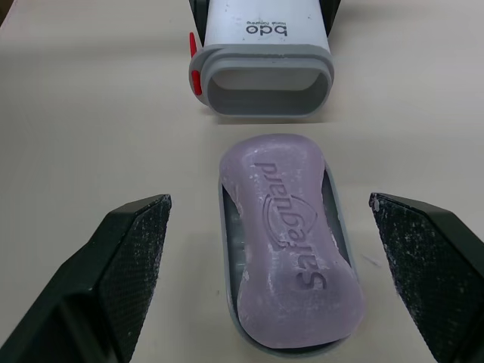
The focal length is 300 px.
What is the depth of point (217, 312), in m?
0.116
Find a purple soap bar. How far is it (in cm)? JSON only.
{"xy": [299, 299], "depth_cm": 9.8}
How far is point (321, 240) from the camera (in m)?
0.107
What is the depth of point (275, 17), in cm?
15.2
